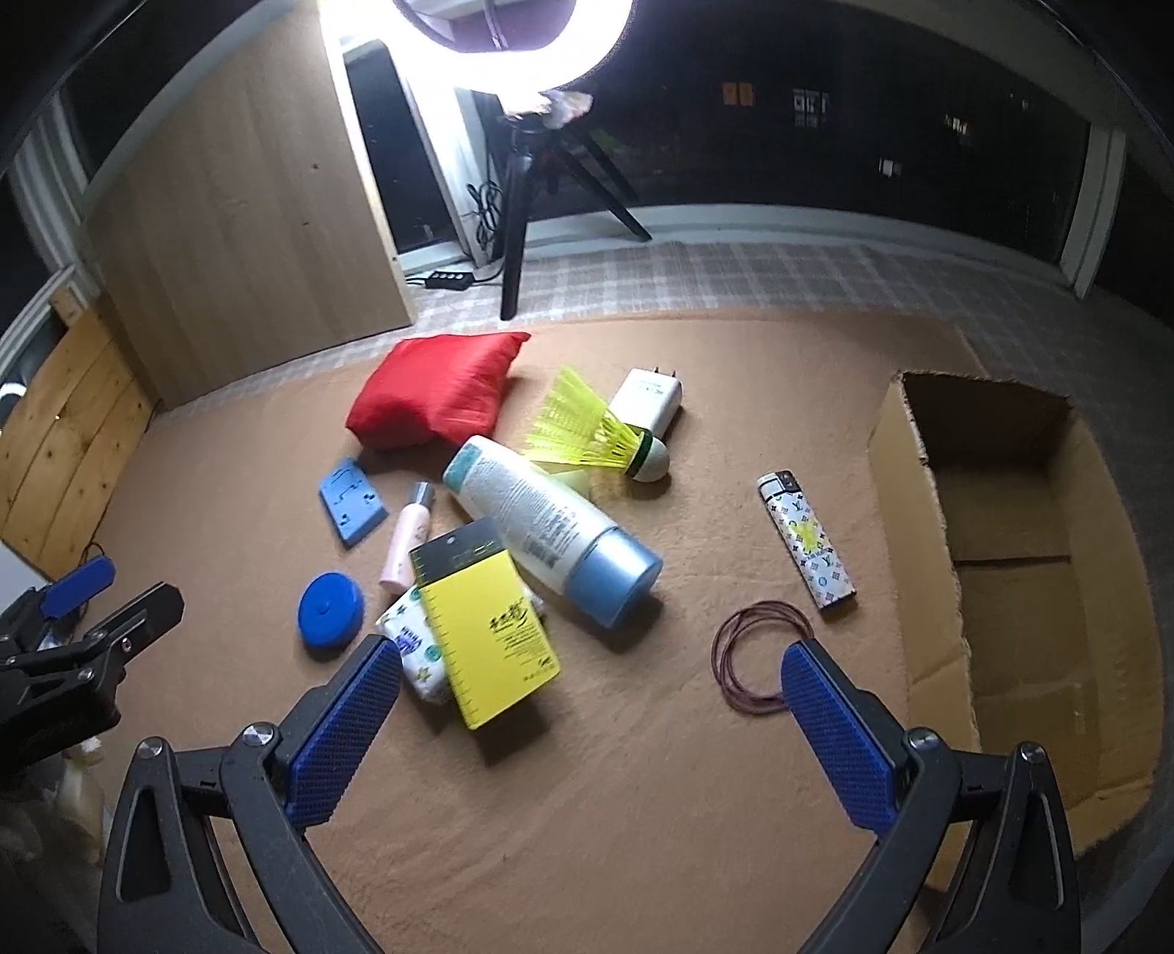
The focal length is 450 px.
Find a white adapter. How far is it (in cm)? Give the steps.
Location: (646, 402)
Edges: (623, 383), (675, 412)
Span in pixels = √((675 - 623)² + (412 - 383)²) = 60 px
True span ≈ 3.7 cm
Distance from the camera = focal length × true span / span in pixels = 450 × 3.7 / 60 = 27.8 cm
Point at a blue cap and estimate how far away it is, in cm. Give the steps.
Location: (617, 571)
Edges: (585, 613), (639, 542)
Span in pixels = √((639 - 585)² + (613 - 542)²) = 89 px
True span ≈ 4.2 cm
Distance from the camera = focal length × true span / span in pixels = 450 × 4.2 / 89 = 21.2 cm
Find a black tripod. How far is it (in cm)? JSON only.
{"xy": [540, 150], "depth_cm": 30.4}
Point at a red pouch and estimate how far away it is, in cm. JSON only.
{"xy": [438, 385], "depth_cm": 27.5}
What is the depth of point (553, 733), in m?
0.195
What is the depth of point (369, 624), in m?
0.242
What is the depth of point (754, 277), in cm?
36.7
